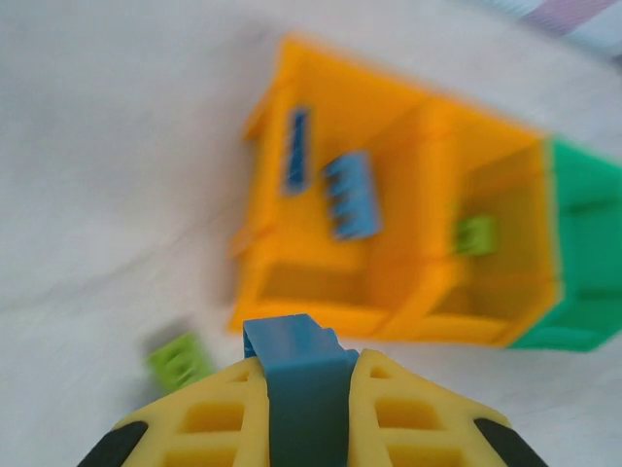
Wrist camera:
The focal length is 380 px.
How far off is the blue brick at (293, 342) from point (374, 149) (cm)?
Answer: I get 25.4 cm.
Compare the depth of the blue brick at (293, 342) and point (374, 149). Which is farther?
Answer: Looks like point (374, 149).
the camera and point (502, 111) less than 62 cm apart?
Answer: yes
